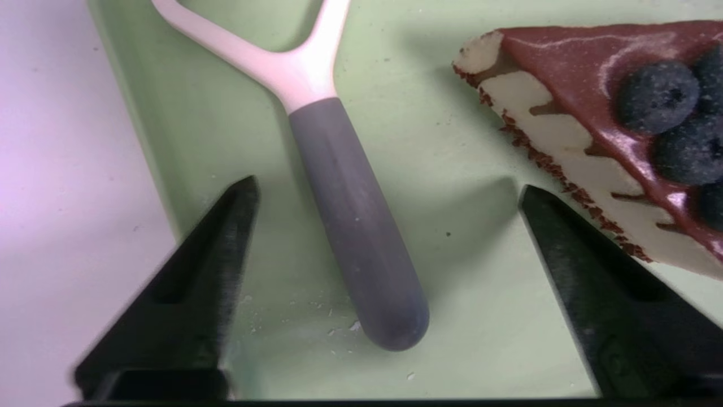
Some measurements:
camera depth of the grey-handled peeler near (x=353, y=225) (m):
0.113
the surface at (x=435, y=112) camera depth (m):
0.126
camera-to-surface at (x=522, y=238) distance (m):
0.135
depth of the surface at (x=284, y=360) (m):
0.140
